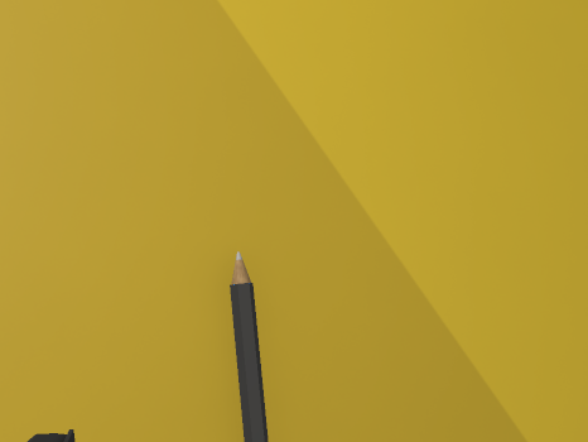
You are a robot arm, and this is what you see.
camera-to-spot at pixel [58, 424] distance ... 9 in
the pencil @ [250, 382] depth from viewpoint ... 9 in
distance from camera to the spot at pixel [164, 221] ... 9 in
